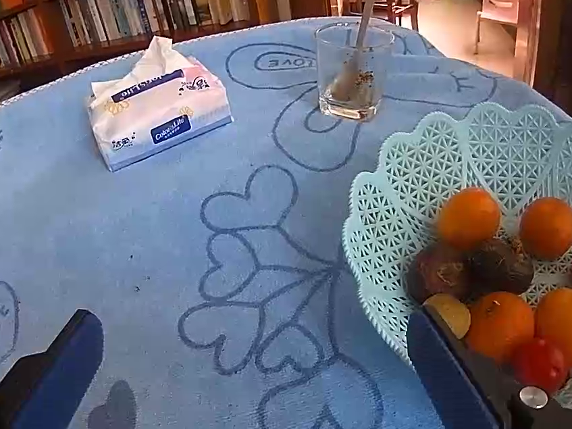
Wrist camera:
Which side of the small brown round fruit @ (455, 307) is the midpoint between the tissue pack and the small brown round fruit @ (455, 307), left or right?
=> left
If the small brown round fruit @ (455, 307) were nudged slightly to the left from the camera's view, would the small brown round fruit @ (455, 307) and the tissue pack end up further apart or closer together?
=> closer together
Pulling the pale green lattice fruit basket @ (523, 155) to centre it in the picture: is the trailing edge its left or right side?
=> right
